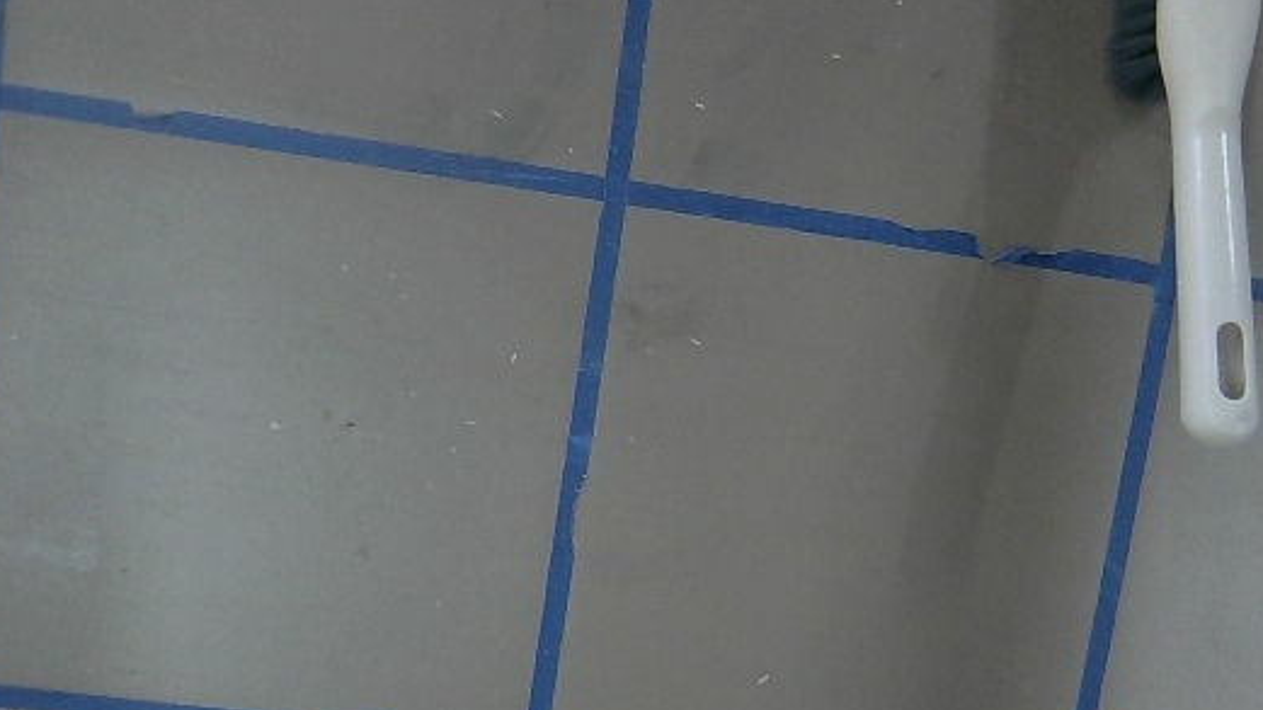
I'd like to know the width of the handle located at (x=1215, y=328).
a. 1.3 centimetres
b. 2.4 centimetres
b

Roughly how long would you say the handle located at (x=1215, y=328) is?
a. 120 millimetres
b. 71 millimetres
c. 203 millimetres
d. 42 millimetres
a

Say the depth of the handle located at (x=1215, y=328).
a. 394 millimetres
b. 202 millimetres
a

